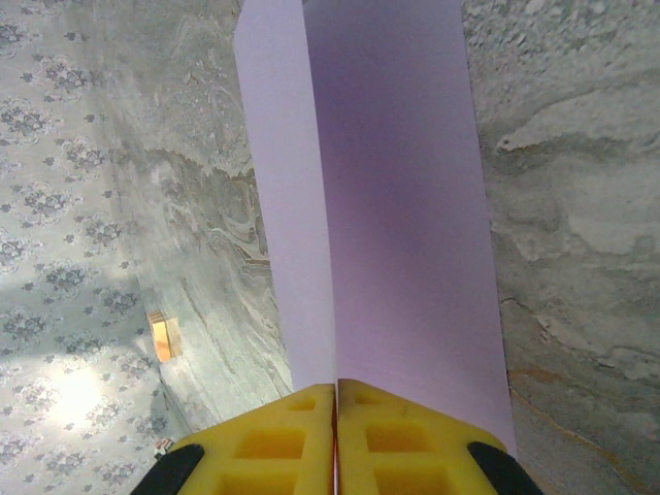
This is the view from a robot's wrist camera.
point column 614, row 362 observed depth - 7.1cm
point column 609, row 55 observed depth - 6.1cm
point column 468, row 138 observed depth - 8.4cm
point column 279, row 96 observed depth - 14.2cm
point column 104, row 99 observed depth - 50.1cm
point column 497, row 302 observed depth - 8.8cm
